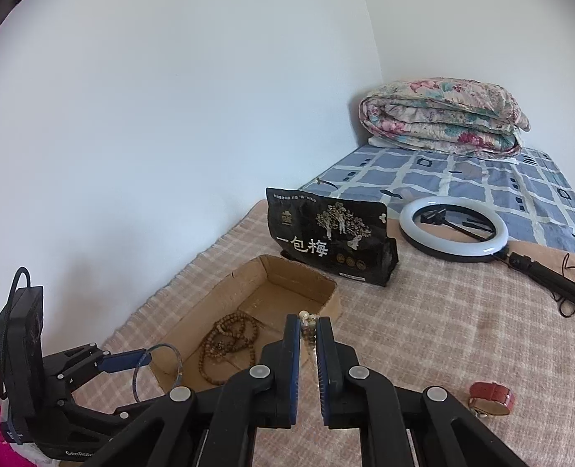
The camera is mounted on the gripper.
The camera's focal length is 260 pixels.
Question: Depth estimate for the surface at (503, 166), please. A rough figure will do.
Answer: 71 cm.

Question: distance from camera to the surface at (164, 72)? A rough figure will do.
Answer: 43 cm.

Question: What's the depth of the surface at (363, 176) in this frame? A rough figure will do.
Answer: 83 cm.

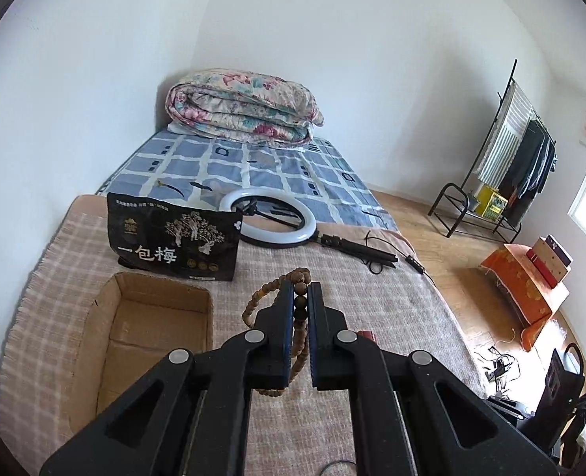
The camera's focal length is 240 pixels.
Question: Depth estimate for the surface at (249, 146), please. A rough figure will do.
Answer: 106 cm.

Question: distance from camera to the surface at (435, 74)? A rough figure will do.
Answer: 131 cm.

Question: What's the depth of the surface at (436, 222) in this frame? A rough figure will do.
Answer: 188 cm.

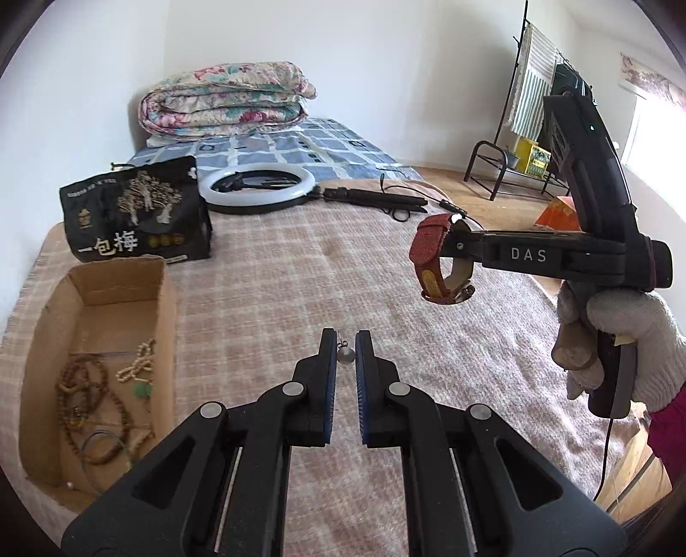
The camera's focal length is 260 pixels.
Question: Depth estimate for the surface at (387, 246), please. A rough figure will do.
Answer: 42 cm.

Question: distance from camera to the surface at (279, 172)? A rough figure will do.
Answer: 59 cm.

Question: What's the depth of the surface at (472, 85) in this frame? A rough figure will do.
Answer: 151 cm.

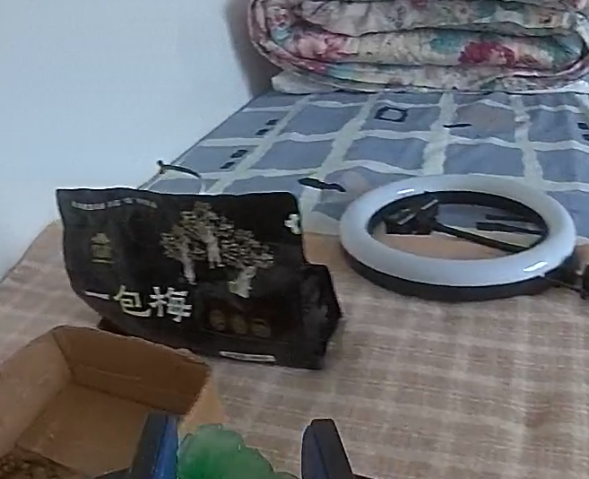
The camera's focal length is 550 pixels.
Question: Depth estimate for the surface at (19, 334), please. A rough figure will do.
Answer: 51 cm.

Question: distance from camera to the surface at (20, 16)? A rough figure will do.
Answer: 62 cm.

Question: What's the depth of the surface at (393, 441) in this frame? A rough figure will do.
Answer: 35 cm.

